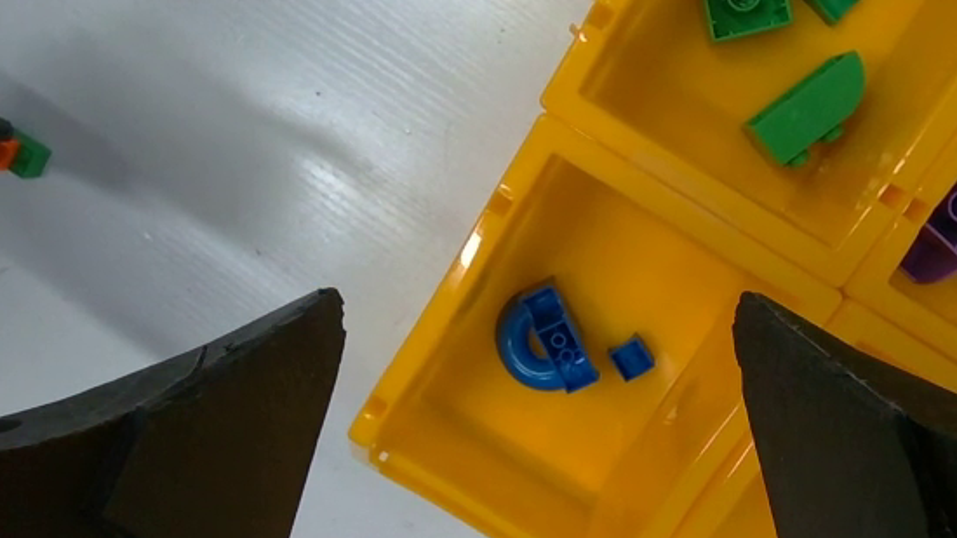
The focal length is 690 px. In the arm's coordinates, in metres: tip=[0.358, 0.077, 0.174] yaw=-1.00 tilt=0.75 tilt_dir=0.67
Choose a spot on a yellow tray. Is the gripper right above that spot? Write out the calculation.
Yellow tray: pixel (573, 114)
Going straight down, the gripper lands at: (585, 219)
Gap right in the picture ≈ 0.001 m
Gap up in the picture ≈ 0.044 m
Picture right, in the arm's axes = (cos(yaw), sin(yaw)) = (cos(-1.00), sin(-1.00)) = (0.540, -0.841)
Picture up, in the arm's axes = (-sin(yaw), cos(yaw)) = (0.841, 0.540)
Move = gap right × picture right + gap up × picture up = 0.001 × (0.540, -0.841) + 0.044 × (0.841, 0.540) = (0.038, 0.023) m
Target = tip + move = (0.358, 0.077) + (0.038, 0.023) = (0.396, 0.100) m
Length of the move = √(0.038² + 0.023²) = 0.044 m
Lined up (within 0.02 m)? 0.044 ≥ 0.02, so no
